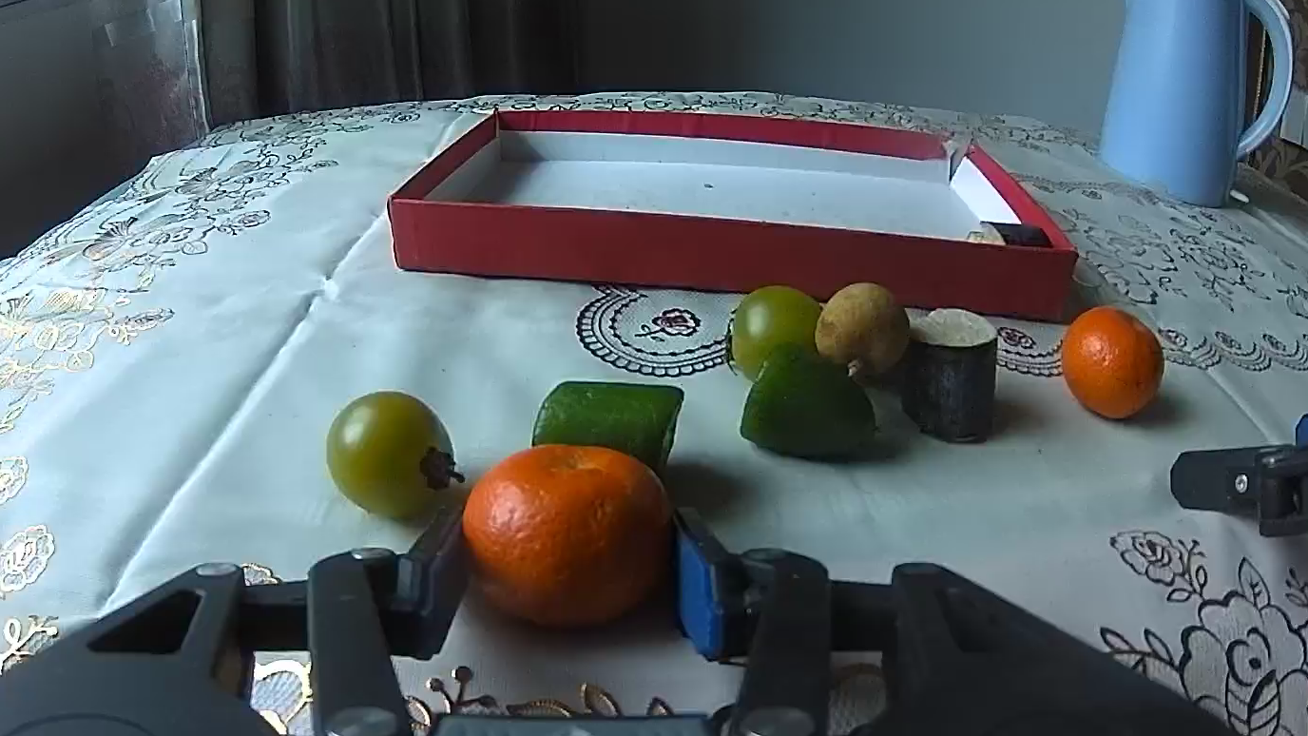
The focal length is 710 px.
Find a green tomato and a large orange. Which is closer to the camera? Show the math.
Green tomato: pixel (388, 454), depth ≈ 17.1 cm
Large orange: pixel (568, 534), depth ≈ 13.5 cm
Compare the depths: 13.5 < 17.1
Closer: large orange
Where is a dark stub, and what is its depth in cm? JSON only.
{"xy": [951, 373], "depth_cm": 19.8}
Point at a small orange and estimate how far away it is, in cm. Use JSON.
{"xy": [1112, 363], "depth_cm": 19.4}
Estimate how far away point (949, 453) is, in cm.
19.9
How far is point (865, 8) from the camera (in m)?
1.05
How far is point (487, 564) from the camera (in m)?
0.14
